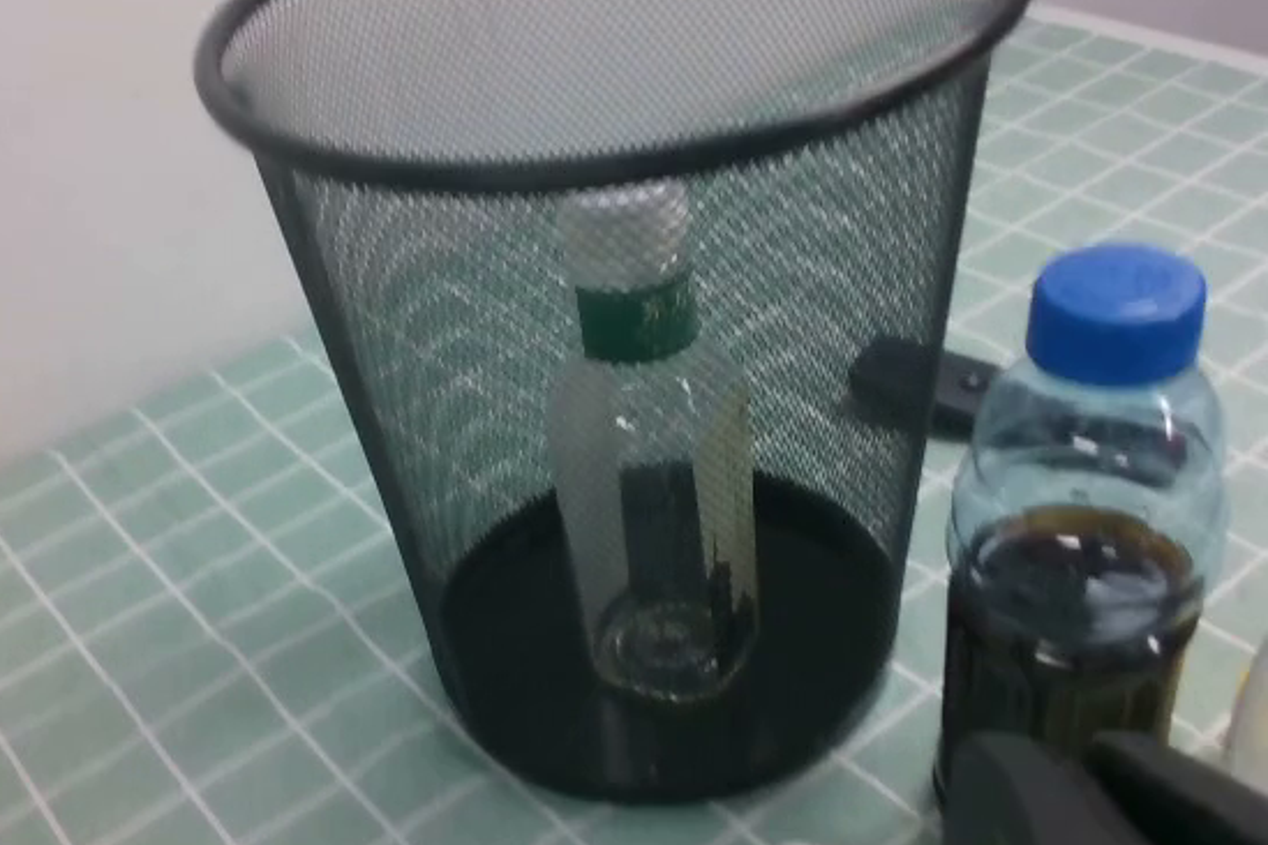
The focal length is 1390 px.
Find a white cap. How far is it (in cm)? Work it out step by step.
Position in the image: (624, 234)
Opposite edges: (565, 247), (686, 229)
Span in pixels = sqrt((686 - 565)**2 + (247 - 229)**2) = 122 px
Physical span ~ 3.0 cm
Distance from the camera = focal length * physical span / span in pixels = 1390 * 3.0 / 122 = 34.2 cm
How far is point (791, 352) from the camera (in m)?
0.376
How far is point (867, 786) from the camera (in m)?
0.489
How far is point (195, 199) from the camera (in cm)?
73.1
